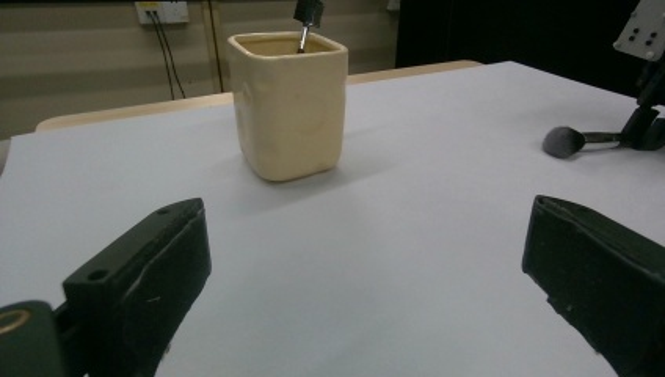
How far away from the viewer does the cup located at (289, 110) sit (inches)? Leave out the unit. 10.3
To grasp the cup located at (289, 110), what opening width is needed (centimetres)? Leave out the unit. 9.1
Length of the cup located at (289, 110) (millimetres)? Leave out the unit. 134
